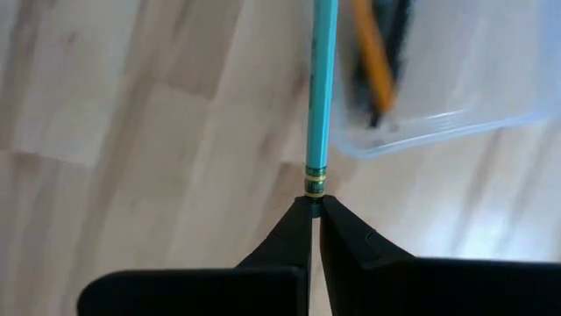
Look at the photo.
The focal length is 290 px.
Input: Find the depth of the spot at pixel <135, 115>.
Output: 13.6 centimetres.
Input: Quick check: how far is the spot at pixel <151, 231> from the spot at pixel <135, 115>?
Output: 5.9 centimetres.
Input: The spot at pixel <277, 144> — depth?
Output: 15.6 centimetres.
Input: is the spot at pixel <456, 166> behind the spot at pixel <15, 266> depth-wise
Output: Yes.
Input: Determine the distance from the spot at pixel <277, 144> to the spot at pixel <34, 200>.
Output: 11.8 centimetres.
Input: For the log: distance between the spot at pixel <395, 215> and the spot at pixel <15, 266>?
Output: 20.5 centimetres.
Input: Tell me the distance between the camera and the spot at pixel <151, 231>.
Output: 14.7 centimetres.
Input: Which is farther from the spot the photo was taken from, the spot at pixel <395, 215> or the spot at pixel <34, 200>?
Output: The spot at pixel <395, 215>.
